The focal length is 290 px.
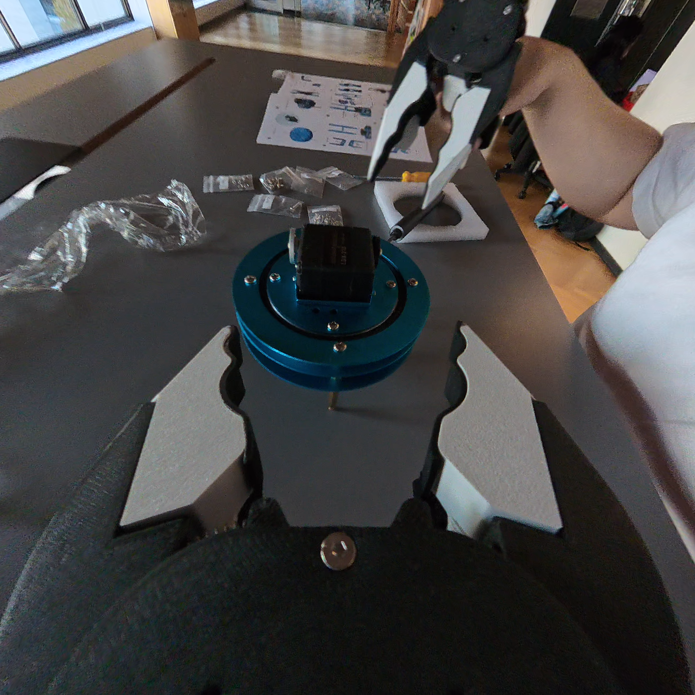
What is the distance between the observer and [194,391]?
0.296ft

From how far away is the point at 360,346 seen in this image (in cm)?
14.6

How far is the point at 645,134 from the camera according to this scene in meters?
0.33

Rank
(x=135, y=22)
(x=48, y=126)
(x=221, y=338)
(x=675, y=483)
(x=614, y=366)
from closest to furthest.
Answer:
1. (x=221, y=338)
2. (x=675, y=483)
3. (x=614, y=366)
4. (x=48, y=126)
5. (x=135, y=22)

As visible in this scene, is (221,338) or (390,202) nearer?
(221,338)

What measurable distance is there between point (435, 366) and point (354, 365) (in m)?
0.12

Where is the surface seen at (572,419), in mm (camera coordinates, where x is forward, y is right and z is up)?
(228, 176, -56)

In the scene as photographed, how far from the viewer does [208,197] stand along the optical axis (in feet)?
1.17

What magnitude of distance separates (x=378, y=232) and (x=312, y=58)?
799 millimetres

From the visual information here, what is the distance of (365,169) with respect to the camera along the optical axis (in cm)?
44.7

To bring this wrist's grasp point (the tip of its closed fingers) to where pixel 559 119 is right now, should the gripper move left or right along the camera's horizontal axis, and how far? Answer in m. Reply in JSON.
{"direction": "right", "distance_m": 0.238}

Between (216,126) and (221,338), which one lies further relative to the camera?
(216,126)

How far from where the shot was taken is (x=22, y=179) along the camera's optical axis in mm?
339

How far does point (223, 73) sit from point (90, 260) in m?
0.65

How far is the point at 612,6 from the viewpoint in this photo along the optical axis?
3378 millimetres

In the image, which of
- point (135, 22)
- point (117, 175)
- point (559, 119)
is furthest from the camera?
point (135, 22)

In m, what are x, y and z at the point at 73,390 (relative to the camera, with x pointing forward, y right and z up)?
(0.201, -0.189, -0.030)

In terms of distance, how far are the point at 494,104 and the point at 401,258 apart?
188 millimetres

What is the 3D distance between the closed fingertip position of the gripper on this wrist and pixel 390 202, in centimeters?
28.0

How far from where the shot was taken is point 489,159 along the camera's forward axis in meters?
3.36

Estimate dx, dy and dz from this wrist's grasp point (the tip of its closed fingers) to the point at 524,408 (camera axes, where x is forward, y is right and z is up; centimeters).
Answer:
(-7.0, 5.1, -3.2)

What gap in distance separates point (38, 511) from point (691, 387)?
0.43 m

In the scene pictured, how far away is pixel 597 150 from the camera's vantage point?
337 millimetres

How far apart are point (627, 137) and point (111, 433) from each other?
0.57 meters

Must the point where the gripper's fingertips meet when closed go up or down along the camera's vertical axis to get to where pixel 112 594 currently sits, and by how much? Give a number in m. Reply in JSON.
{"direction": "down", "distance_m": 0.055}

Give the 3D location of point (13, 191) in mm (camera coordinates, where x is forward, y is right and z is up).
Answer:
(323, -370, 173)
